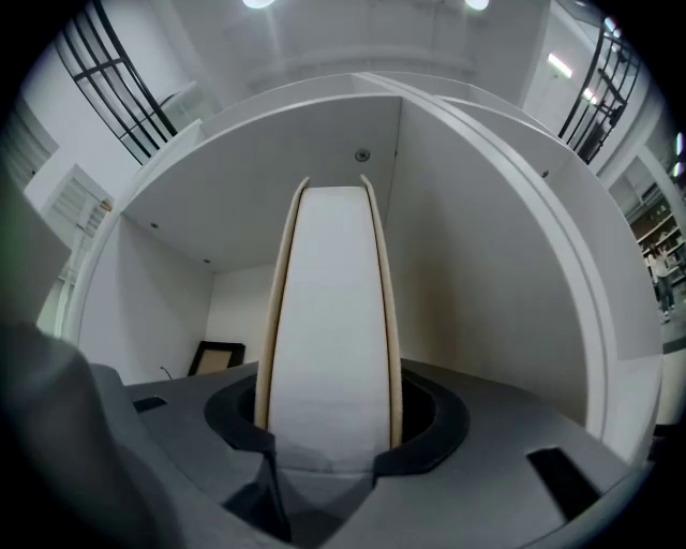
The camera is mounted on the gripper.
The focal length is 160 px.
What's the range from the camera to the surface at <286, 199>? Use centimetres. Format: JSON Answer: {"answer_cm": 18.0}
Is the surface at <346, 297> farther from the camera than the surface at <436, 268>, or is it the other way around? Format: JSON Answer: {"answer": "surface at <436, 268>"}
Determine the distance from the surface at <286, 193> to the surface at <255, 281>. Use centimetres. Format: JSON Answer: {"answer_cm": 20.2}
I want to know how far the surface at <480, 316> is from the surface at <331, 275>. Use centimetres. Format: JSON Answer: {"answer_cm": 7.6}
